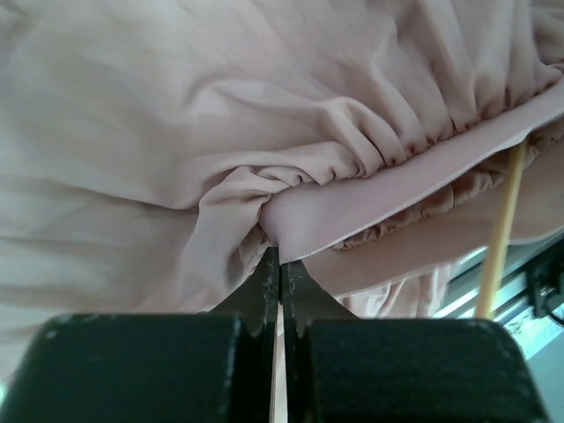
Along the optical axis, the spot at pixel (384, 109) is offset behind the spot at pixel (242, 285) by 0.07 metres.
Along the optical axis, the spot at pixel (534, 255) is offset behind the spot at pixel (374, 136) by 0.21 metres.
Along the optical axis, the spot at pixel (546, 320) is offset behind the spot at pixel (107, 260) by 0.23 metres.
Measured from the camera, the spot at pixel (445, 109) is 0.18 metres away.
From the spot at pixel (107, 260) to the spot at pixel (445, 109) it is 0.19 metres.
